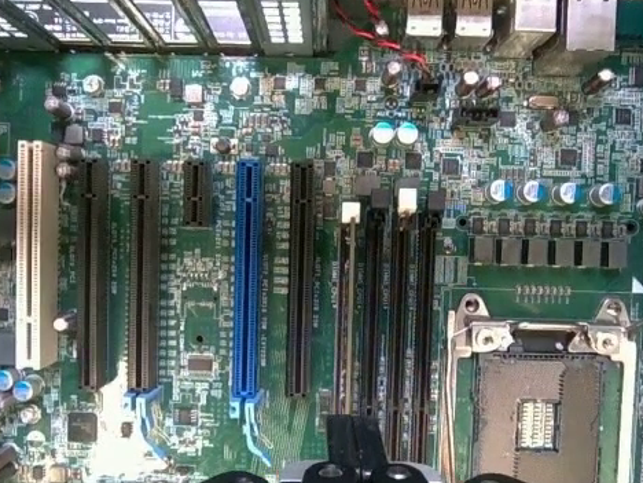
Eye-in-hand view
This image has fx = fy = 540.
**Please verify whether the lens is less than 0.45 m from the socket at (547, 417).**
yes

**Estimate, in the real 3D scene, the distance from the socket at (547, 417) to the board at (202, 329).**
~14.1 cm

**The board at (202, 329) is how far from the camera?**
~21.4 cm

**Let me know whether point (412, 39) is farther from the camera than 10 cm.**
yes

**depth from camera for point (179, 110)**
~21.5 cm

